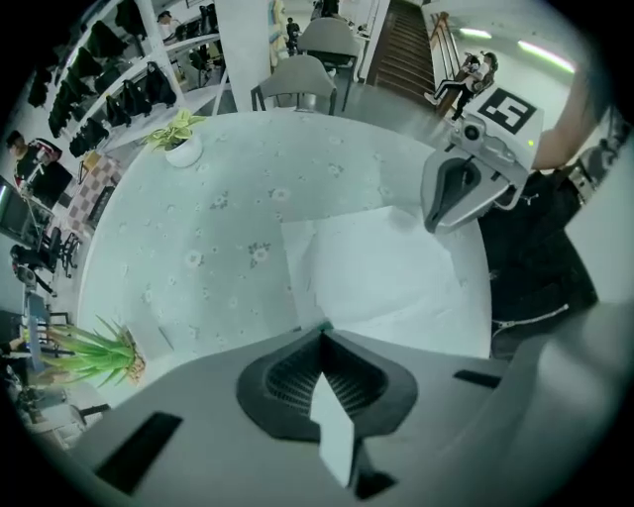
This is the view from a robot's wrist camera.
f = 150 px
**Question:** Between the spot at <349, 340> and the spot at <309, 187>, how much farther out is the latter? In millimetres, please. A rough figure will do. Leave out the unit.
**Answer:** 100

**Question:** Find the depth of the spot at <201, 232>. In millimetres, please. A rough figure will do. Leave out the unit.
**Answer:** 160

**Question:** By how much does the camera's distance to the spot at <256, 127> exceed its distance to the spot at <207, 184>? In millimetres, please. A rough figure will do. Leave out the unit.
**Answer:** 43

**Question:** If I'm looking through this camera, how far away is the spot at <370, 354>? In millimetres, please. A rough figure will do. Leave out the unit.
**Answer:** 68

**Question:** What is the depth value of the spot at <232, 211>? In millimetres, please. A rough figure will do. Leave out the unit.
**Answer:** 172

